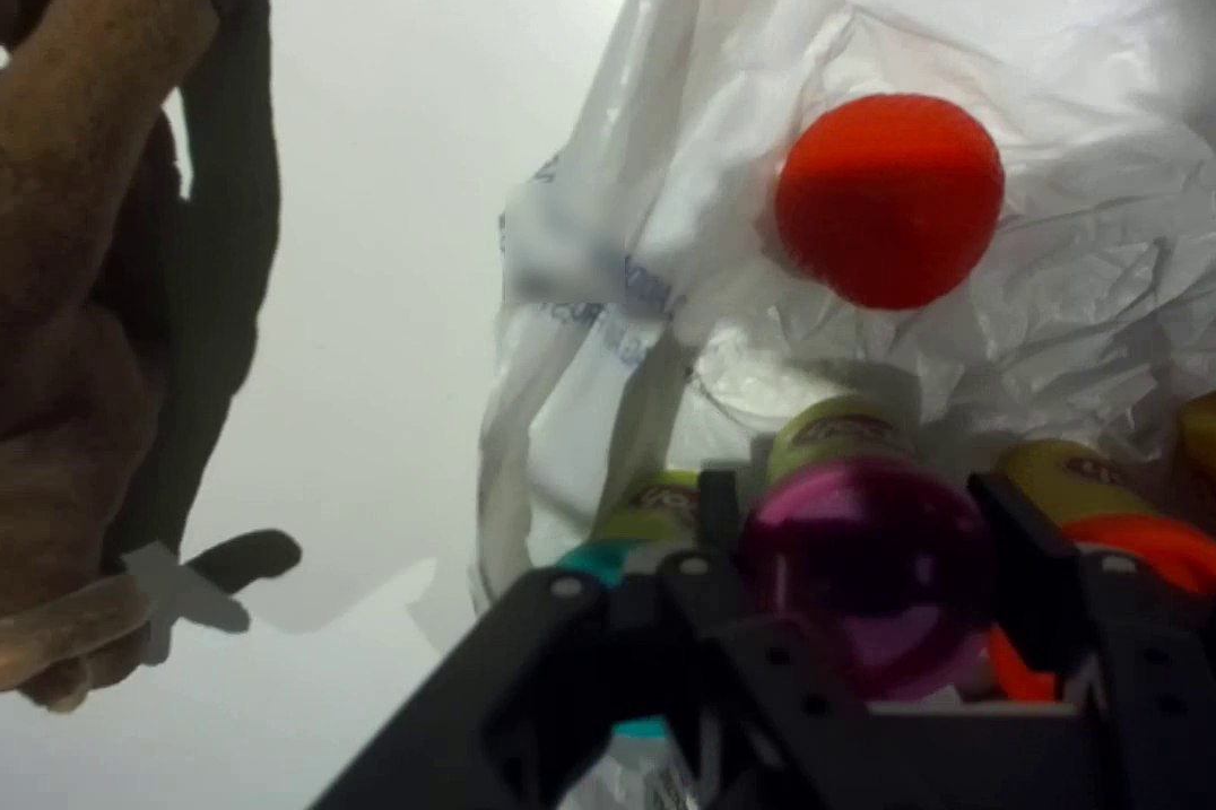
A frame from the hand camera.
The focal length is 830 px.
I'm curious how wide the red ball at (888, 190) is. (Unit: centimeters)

4.3 cm

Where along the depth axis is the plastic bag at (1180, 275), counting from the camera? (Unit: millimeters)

185 mm

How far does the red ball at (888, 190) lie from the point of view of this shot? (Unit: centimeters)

15.7 cm

